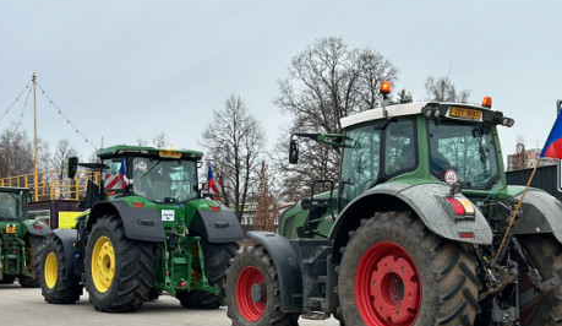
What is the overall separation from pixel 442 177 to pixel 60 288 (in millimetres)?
8707

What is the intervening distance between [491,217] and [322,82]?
1404 inches

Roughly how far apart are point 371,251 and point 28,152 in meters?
72.7

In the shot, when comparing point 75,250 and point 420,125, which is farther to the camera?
point 75,250

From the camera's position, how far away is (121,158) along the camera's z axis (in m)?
13.5

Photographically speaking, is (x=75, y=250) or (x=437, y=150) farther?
(x=75, y=250)

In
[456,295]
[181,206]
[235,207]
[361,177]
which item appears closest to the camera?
[456,295]

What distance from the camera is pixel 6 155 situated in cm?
7236

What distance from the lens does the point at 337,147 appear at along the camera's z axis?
9224 mm

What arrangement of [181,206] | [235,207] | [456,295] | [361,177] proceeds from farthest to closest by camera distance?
[235,207] → [181,206] → [361,177] → [456,295]

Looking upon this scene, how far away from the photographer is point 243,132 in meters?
58.9

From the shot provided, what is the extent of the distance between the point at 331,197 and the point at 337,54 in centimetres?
3480

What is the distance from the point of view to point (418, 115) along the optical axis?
8.13m

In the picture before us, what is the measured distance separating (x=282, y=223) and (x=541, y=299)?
3.32 meters

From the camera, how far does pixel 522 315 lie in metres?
8.13

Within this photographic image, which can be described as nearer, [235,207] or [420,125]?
[420,125]

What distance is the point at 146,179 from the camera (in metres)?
13.6

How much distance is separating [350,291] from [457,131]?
2016mm

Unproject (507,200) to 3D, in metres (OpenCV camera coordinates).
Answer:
(2.31, 0.38, 8.13)

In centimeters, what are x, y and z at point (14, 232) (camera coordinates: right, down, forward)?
(-662, 171, 1907)

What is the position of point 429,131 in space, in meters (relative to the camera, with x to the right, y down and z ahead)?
(1.50, -0.31, 8.09)

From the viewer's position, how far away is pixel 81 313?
12798mm

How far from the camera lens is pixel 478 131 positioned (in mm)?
8512
